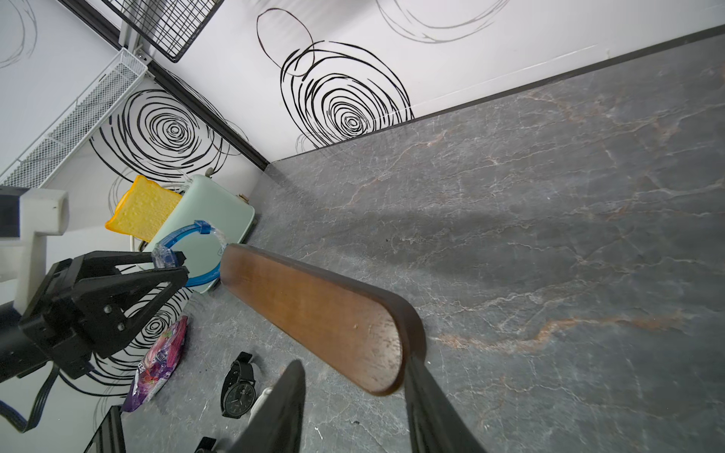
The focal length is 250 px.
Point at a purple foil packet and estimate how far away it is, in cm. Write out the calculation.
Position in the image: (155, 369)
Edges: (144, 356), (170, 375)
Apparent size = √((170 − 144)² + (375 − 356)²) = 32 px
Actual size ≈ 7.0 cm
Distance = focal length × actual size / apparent size = 250 × 7.0 / 32 = 54.7 cm
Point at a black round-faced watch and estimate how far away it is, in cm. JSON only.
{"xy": [238, 389], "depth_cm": 35.0}
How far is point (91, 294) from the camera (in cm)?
21.0
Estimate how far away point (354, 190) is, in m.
0.467
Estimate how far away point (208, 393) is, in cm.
43.2
